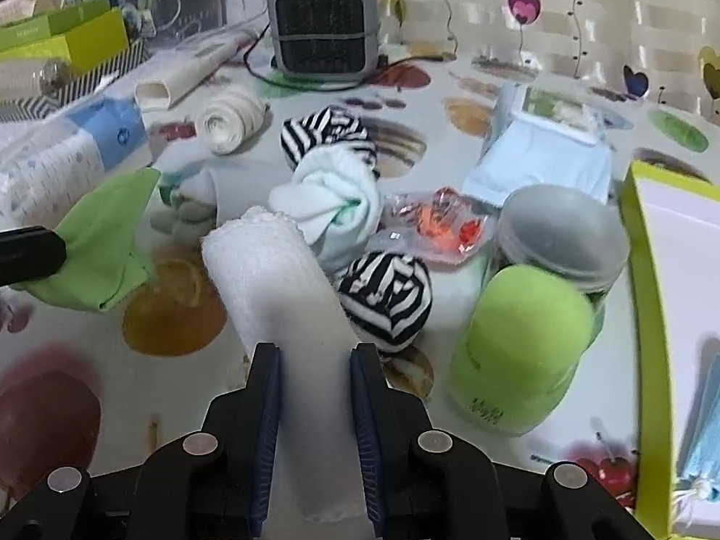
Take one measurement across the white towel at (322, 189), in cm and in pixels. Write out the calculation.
True span ≈ 5.8 cm
Edges: (298, 162), (367, 241)
Apparent span = √((367 − 298)² + (241 − 162)²) = 105 px
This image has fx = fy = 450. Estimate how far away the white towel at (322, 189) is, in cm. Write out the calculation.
Distance from the camera = focal length × true span ÷ apparent span = 450 × 5.8 ÷ 105 = 24.9 cm
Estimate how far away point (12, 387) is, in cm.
20.9
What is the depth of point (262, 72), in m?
0.53
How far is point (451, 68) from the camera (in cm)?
51.5
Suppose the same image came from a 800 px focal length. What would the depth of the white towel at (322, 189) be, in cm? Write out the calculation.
Distance from the camera = focal length × true span ÷ apparent span = 800 × 5.8 ÷ 105 = 44.2 cm
